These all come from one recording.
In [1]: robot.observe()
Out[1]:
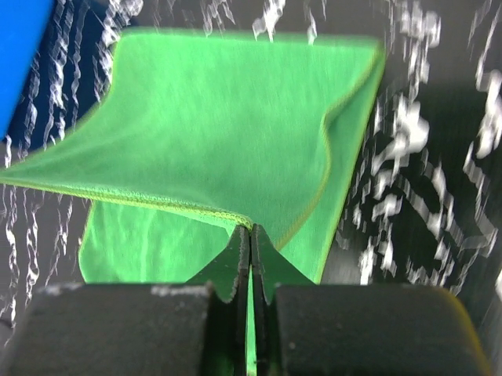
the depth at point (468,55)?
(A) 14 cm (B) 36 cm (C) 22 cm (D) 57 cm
(C)
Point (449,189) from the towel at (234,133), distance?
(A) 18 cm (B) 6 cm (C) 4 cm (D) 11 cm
(A)
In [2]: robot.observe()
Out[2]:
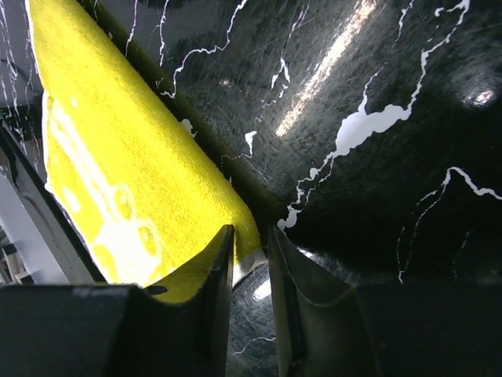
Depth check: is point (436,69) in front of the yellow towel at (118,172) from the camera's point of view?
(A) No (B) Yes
(B)
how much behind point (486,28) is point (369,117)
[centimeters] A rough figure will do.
3 cm
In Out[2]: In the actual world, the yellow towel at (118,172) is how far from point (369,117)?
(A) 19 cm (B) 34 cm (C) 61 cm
(A)
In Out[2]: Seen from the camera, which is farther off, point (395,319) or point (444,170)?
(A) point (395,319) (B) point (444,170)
(B)
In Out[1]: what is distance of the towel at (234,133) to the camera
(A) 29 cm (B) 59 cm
(A)
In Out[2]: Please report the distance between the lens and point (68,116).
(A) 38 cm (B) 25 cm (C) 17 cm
(B)
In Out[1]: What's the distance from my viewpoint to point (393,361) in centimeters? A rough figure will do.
3 cm
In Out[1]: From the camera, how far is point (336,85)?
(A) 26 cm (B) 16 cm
(A)
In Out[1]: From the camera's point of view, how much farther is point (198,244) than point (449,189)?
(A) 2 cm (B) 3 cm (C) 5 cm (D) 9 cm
(D)
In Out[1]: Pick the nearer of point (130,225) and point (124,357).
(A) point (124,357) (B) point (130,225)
(A)
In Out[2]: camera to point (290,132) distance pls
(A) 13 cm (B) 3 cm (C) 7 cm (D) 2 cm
(A)
